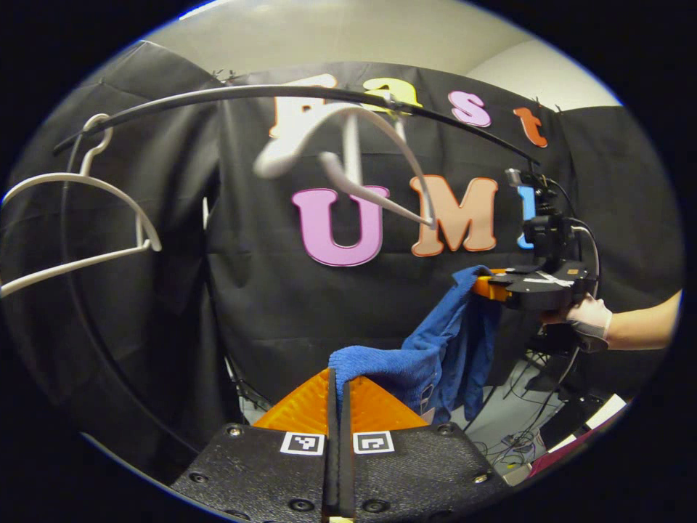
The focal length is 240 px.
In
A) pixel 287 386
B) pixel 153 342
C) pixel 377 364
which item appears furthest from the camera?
pixel 287 386

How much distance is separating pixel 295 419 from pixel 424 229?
0.73 meters

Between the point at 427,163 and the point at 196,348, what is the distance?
105.1 cm

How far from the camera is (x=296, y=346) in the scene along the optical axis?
84.1cm

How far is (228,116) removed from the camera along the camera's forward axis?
616 mm

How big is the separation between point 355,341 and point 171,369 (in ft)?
2.19

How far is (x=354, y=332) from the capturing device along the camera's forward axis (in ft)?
2.77

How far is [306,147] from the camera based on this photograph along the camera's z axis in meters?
0.66

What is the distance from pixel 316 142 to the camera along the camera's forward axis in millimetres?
649

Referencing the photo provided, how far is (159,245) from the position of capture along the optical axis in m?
0.28

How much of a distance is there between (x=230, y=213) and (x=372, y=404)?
0.78 meters

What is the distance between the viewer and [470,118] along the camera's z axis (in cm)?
63.1

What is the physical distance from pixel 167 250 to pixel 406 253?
74.9 cm

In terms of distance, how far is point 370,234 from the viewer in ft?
2.46

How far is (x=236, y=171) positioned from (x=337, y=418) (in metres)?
0.83

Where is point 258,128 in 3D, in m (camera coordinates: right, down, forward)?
(-0.306, -0.530, 0.640)

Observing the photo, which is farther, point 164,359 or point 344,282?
point 344,282

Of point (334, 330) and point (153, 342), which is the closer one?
point (153, 342)

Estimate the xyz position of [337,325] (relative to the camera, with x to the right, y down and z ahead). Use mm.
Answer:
(-38, 272, 834)

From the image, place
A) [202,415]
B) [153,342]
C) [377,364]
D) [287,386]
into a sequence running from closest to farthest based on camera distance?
[377,364]
[153,342]
[202,415]
[287,386]

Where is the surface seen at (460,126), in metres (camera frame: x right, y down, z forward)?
(0.174, -0.235, 0.267)

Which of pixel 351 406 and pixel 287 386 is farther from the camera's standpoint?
pixel 287 386

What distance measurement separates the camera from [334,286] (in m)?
0.80
